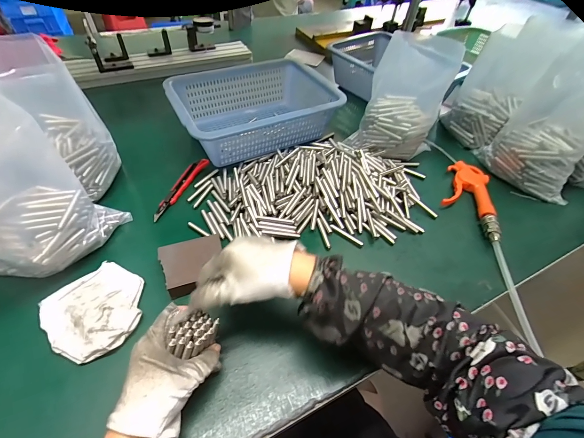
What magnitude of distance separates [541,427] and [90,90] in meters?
0.98

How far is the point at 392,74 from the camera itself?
0.55 m

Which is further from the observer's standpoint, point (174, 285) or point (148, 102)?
point (148, 102)

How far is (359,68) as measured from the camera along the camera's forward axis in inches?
29.28

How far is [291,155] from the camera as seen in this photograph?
0.55m

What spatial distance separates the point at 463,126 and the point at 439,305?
0.53 metres

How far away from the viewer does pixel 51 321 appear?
1.132ft

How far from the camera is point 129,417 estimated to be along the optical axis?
0.25m

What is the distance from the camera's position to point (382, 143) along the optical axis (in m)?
0.57

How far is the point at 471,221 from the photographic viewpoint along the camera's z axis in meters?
0.51

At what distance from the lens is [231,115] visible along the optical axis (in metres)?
0.69

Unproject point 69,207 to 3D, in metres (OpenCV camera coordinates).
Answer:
(-0.278, -0.014, 0.368)

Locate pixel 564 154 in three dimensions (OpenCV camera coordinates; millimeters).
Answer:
(473, -112, 514)

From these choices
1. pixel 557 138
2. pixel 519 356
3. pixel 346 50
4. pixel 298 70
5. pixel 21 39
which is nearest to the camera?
pixel 519 356

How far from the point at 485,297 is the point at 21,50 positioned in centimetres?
73.9

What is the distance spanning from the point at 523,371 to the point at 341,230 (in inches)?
10.74

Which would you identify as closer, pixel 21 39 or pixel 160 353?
pixel 160 353

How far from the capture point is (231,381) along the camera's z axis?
31.8 centimetres

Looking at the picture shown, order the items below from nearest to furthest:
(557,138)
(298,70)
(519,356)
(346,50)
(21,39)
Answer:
(519,356)
(21,39)
(557,138)
(298,70)
(346,50)

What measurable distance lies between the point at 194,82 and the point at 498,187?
67.3 cm

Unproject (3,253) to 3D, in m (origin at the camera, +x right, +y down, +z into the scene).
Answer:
(-0.323, 0.038, 0.331)

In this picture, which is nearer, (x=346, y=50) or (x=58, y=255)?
(x=58, y=255)

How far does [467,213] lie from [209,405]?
49.8cm
